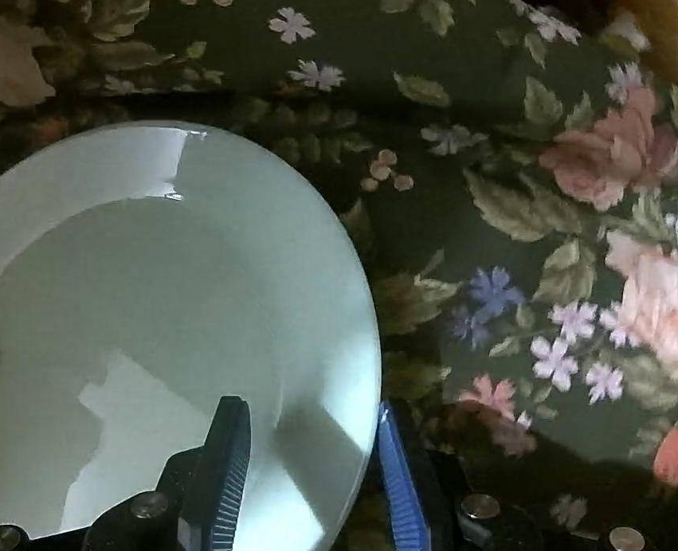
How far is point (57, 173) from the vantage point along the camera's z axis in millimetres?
143

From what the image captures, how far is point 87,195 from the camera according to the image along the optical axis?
151 mm

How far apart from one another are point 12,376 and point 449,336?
5.48 inches

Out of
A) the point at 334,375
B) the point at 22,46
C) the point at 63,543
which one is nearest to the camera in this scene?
the point at 63,543

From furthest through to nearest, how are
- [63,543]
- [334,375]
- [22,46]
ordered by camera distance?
[22,46]
[334,375]
[63,543]

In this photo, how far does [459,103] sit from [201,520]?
12.3cm

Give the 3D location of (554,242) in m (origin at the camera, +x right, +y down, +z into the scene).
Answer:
(0.068, -0.011, 0.146)

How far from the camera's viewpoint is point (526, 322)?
5.45 inches

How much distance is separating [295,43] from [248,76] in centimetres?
2.1

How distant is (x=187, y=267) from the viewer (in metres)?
0.143

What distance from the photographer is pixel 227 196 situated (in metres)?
0.142

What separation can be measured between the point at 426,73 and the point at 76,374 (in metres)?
0.133

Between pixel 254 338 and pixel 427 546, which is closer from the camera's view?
pixel 427 546

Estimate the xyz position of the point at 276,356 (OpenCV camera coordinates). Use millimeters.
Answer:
(-16, 21, 128)

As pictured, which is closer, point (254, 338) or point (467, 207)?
point (254, 338)

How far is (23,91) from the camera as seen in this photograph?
161mm

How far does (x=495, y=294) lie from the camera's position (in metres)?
0.143

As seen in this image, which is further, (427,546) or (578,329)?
(578,329)

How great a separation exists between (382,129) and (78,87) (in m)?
0.111

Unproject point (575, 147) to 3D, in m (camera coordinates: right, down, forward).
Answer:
(0.074, -0.040, 0.137)

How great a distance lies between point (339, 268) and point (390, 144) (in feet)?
0.196

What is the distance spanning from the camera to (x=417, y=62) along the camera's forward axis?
0.121 meters

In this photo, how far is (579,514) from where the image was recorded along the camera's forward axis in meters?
0.113
